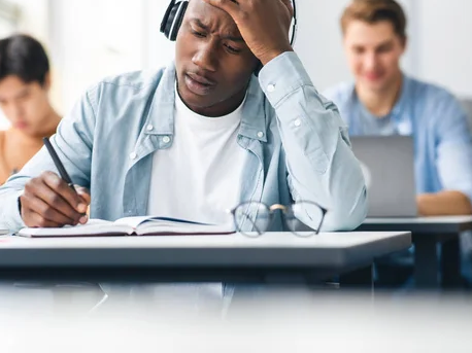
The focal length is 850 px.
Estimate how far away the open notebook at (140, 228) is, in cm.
132.8
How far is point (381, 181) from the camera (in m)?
2.40
